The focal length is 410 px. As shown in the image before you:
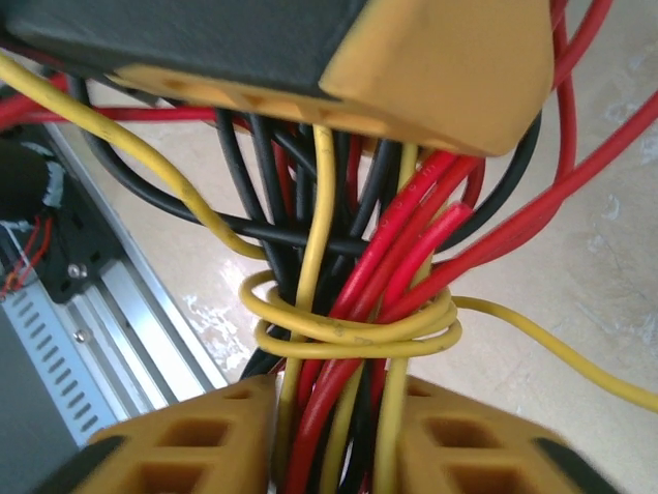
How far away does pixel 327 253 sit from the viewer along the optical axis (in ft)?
0.246

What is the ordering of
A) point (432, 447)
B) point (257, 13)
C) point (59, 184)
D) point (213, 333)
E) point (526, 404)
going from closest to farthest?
point (257, 13) < point (432, 447) < point (526, 404) < point (213, 333) < point (59, 184)

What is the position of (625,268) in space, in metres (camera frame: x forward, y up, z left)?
(0.236, -0.013, -0.172)

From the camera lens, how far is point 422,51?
0.044 m

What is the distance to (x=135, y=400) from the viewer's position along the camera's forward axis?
30.3 cm

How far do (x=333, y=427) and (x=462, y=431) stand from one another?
2.3 centimetres

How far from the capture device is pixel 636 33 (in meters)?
0.247

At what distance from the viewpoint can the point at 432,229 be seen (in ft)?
0.221

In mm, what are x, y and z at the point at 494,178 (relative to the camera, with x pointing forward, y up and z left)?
(257, 43, -104)

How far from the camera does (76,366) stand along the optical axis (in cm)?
31.8

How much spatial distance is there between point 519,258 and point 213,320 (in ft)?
0.691

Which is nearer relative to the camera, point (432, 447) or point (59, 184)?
point (432, 447)

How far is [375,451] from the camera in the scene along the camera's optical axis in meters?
0.070

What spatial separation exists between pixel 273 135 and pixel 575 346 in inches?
9.36

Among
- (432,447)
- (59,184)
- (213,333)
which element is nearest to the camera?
(432,447)

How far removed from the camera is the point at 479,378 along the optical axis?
0.815 ft

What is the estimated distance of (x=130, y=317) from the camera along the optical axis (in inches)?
12.20

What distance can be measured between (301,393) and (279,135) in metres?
0.048

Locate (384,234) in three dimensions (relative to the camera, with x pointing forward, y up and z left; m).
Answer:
(0.069, 0.002, -0.009)

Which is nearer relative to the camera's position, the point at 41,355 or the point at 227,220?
the point at 227,220

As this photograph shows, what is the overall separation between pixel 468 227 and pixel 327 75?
0.164 feet

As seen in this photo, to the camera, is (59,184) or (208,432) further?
(59,184)

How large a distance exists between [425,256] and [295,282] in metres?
0.026
